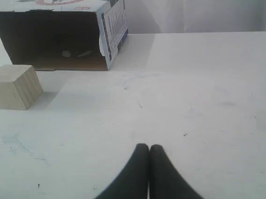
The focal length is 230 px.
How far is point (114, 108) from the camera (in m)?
0.412
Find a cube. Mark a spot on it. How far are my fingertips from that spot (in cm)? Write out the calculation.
Where the fingertips would meet: pixel (148, 159), depth ≈ 12.0 cm
Cube: pixel (18, 86), depth ≈ 40.2 cm
Ahead = object depth - fingertip depth = 40.2 - 12.0 = 28.2 cm
Right of the fingertips ≈ -22.6 cm
Down from the fingertips ≈ -5.2 cm
Straight-line distance = √(ahead² + right² + down²) = √(28.2² + (-22.6)² + (-5.2)²) = 36.5 cm
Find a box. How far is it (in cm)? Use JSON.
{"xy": [61, 38], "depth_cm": 69.2}
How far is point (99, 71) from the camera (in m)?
0.530
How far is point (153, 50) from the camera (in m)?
0.606
